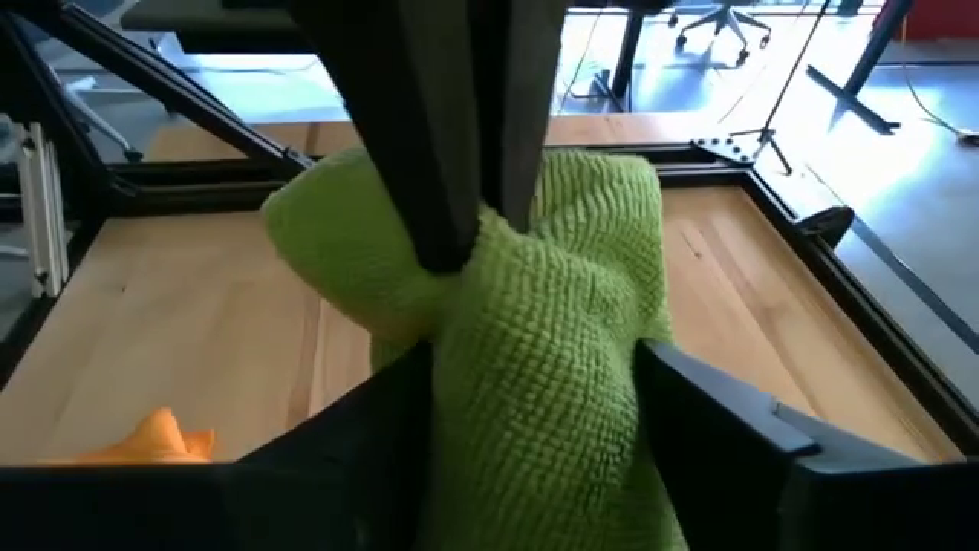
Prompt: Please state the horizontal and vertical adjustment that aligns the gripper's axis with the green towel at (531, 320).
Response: Left 1 centimetre, then up 2 centimetres

